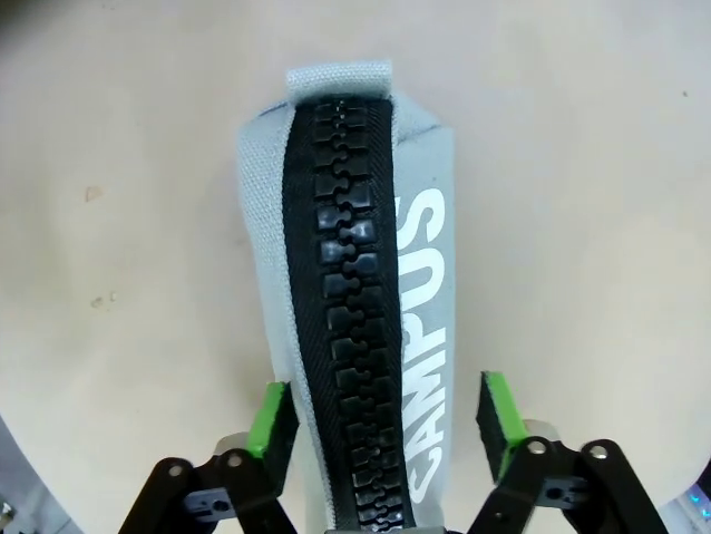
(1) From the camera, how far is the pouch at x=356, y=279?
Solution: about 10.6 centimetres
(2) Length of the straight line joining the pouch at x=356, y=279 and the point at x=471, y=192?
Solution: about 9.8 centimetres
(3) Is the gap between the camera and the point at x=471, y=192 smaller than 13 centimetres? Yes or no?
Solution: no
